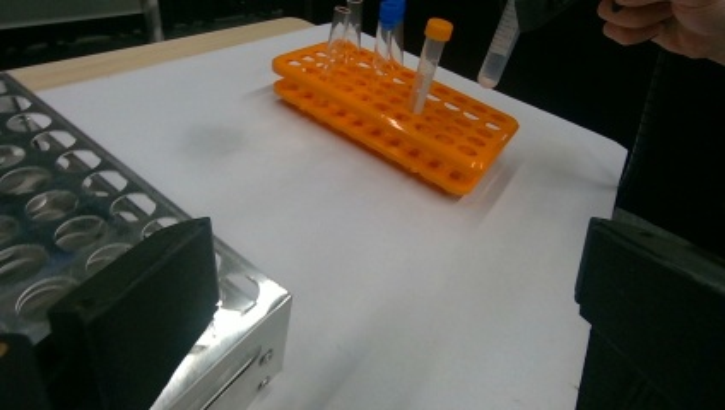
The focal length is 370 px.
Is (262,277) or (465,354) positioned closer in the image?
(262,277)

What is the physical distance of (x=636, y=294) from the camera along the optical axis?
6.8 cm

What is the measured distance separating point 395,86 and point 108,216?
29.8 centimetres

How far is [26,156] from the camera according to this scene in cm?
18.5

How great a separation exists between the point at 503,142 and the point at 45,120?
34.7 cm

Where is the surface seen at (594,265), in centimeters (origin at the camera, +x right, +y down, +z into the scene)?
(4.9, 1.3, 7.7)

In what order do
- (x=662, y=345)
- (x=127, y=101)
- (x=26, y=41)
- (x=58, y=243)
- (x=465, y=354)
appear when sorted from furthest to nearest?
(x=26, y=41), (x=127, y=101), (x=465, y=354), (x=58, y=243), (x=662, y=345)

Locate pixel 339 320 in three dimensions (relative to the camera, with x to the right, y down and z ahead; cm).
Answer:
(-1.4, 7.3, 23.4)

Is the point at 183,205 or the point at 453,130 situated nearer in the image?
the point at 183,205

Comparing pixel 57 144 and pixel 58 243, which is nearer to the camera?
pixel 58 243

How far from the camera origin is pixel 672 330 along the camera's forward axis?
2.44 inches

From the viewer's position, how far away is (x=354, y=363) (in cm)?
21.6

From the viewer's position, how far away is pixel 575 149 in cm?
47.0

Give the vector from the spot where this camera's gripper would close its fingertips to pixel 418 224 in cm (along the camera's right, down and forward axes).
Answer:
(3.7, 1.0, 20.0)

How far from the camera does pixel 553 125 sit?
1.663ft

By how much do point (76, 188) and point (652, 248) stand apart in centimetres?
21.9

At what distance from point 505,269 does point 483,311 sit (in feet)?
0.168

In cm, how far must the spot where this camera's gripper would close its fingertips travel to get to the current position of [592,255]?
5.2

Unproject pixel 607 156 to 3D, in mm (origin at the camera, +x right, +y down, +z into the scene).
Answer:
(318, -62, 473)

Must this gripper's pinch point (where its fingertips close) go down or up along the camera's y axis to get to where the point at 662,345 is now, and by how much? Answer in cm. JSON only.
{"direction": "down", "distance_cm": 1.8}

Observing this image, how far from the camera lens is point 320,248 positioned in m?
0.274

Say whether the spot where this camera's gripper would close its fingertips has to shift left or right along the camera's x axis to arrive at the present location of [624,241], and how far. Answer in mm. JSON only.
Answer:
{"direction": "right", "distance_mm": 40}

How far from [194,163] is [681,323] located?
1.063 feet

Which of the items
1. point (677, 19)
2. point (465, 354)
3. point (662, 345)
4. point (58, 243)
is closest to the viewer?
point (662, 345)

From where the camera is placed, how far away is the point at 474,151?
0.325m

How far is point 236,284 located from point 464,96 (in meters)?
0.333

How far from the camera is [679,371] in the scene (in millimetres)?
61
